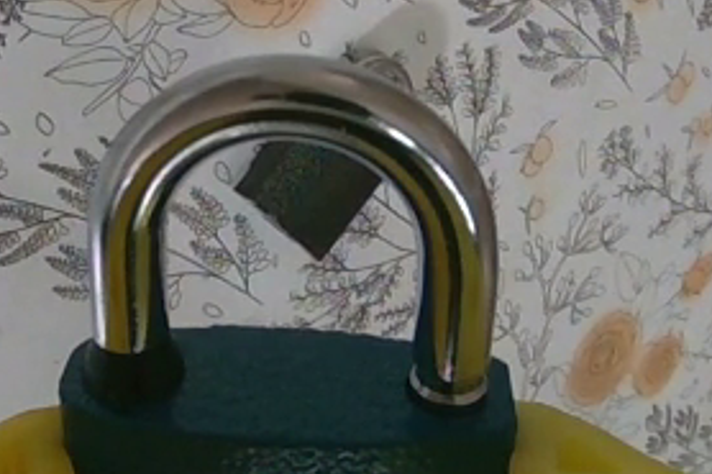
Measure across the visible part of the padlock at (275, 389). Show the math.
Physical size ≈ 3.8 cm
Edges: (60, 389), (510, 389)
Size in pixels = 510 − 60 = 450 px
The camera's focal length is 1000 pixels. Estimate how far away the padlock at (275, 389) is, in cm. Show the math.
Depth = focal length × physical size ÷ size in pixels = 1000 × 3.8 ÷ 450 = 8.4 cm
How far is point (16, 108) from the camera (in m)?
0.200
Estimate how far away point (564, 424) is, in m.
0.085
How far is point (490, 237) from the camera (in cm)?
7.8
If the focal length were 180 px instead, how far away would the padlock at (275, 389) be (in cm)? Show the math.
Depth = focal length × physical size ÷ size in pixels = 180 × 3.8 ÷ 450 = 1.5 cm
